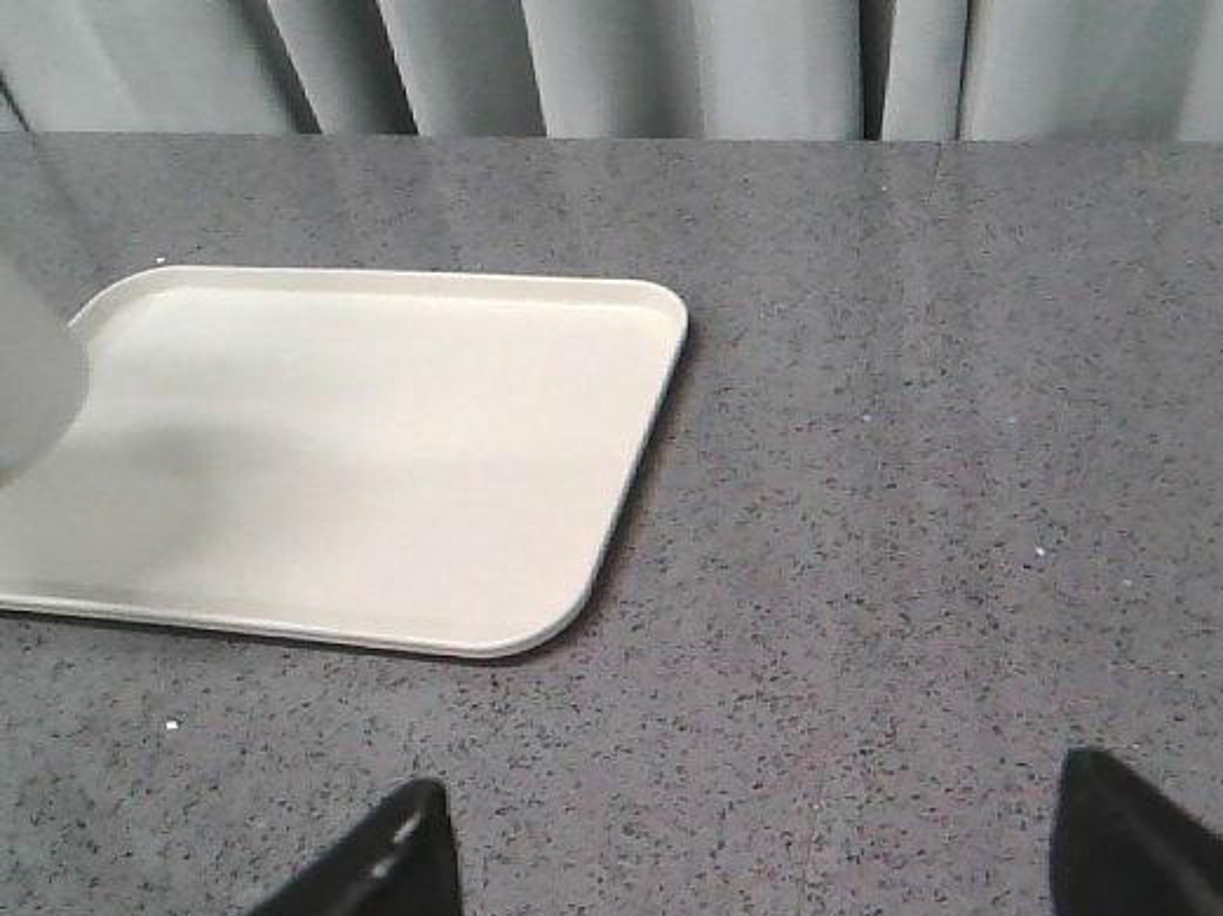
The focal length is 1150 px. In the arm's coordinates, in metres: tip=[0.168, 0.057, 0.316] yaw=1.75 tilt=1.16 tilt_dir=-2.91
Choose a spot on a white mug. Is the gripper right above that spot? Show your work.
White mug: pixel (43, 365)
Spot straight below the gripper: below the image
Offset right in the image ≈ -0.260 m
Offset up in the image ≈ 0.271 m
Image right, in the arm's axes = (cos(yaw), sin(yaw)) = (cos(1.75), sin(1.75)) = (-0.178, 0.984)
Image up, in the arm's axes = (-sin(yaw), cos(yaw)) = (-0.984, -0.178)
Move = offset right × image right + offset up × image up = -0.260 × (-0.178, 0.984) + 0.271 × (-0.984, -0.178) = (-0.220, -0.304) m
Goal = tip + move = (0.168, 0.057) + (-0.220, -0.304) = (-0.052, -0.247) m
Distance to move = √((-0.220)² + (-0.304)²) = 0.375 m
Lined up (within 0.02 m)? 0.375 ≥ 0.02, so no
